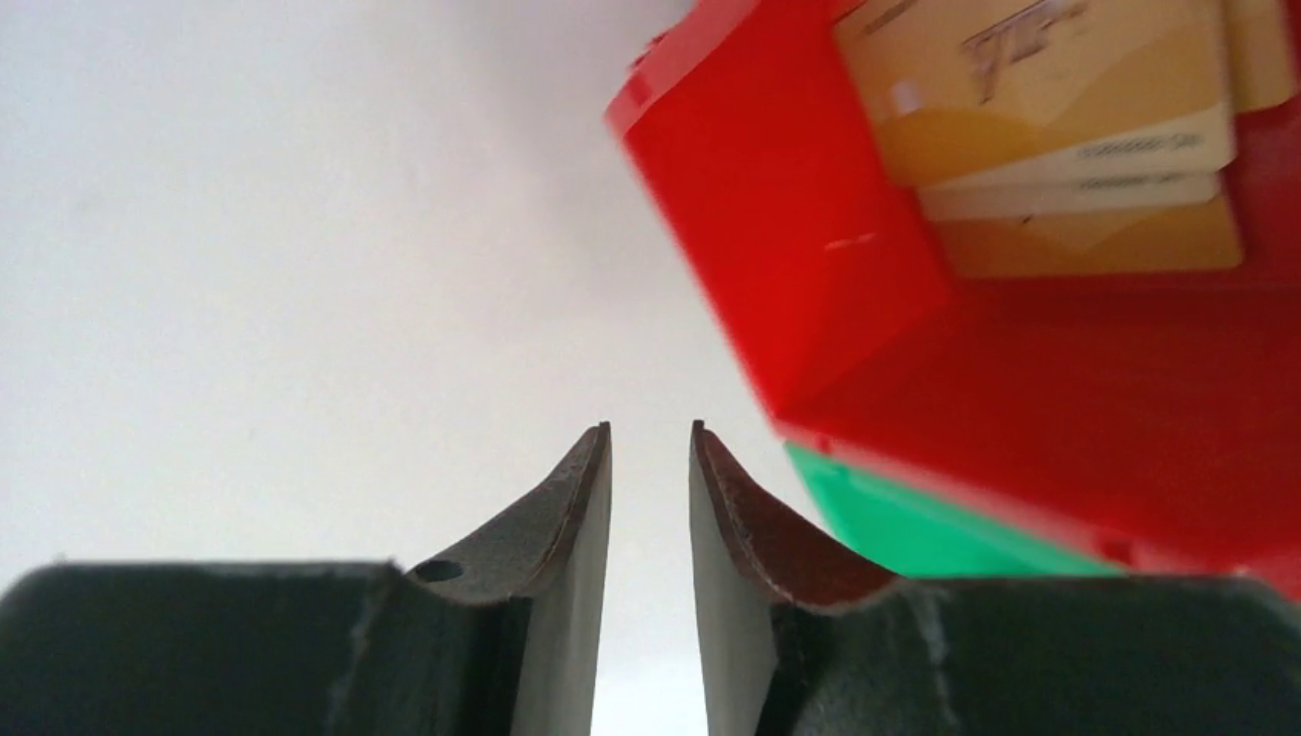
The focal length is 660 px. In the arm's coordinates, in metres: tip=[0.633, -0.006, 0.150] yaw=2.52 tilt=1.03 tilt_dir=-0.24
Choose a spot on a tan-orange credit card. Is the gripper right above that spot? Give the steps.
Tan-orange credit card: at (1022, 91)
Where the gripper would land: (1032, 199)
Gap right in the image ≈ -0.019 m
Gap up in the image ≈ 0.022 m
Image right, in the arm's axes = (cos(yaw), sin(yaw)) = (cos(2.52), sin(2.52)) = (-0.813, 0.582)
Image up, in the arm's axes = (-sin(yaw), cos(yaw)) = (-0.582, -0.813)
Move = gap right × image right + gap up × image up = -0.019 × (-0.813, 0.582) + 0.022 × (-0.582, -0.813) = (0.003, -0.029) m
Goal = tip + move = (0.633, -0.006) + (0.003, -0.029) = (0.636, -0.035) m
Length of the move = √(0.003² + (-0.029)²) = 0.029 m
Lined up (within 0.02 m)? 0.029 ≥ 0.02, so no
